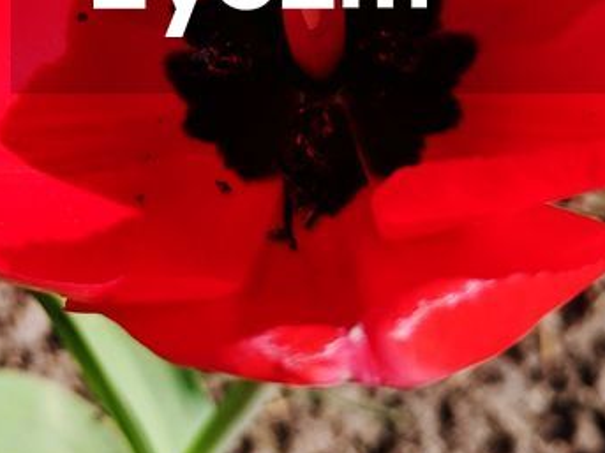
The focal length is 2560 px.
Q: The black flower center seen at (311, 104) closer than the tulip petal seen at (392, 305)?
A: Nope
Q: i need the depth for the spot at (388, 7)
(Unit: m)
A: The depth is 0.295 metres.
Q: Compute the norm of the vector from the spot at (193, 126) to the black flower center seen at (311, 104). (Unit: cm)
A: roughly 1.4 centimetres
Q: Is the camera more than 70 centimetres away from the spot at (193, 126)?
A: Nope
